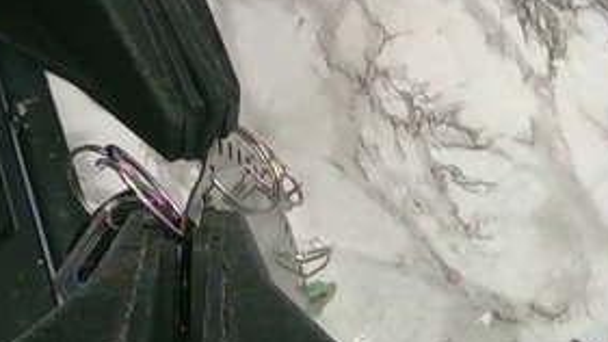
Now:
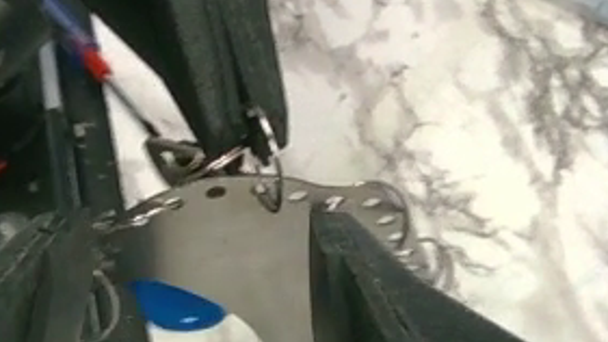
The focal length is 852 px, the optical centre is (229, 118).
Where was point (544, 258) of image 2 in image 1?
[550, 162]
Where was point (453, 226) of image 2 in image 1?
[442, 143]
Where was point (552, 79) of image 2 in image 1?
out of view
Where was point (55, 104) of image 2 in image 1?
out of view
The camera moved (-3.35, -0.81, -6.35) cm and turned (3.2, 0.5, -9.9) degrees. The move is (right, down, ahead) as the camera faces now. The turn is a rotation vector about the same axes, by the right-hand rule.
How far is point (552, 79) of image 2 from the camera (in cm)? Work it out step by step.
Same point in image 1: out of view, so can't triangulate
Depth by eye: about 61.7 cm
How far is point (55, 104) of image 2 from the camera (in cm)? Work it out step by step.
Same point in image 1: out of view, so can't triangulate
Depth by eye: about 62.2 cm
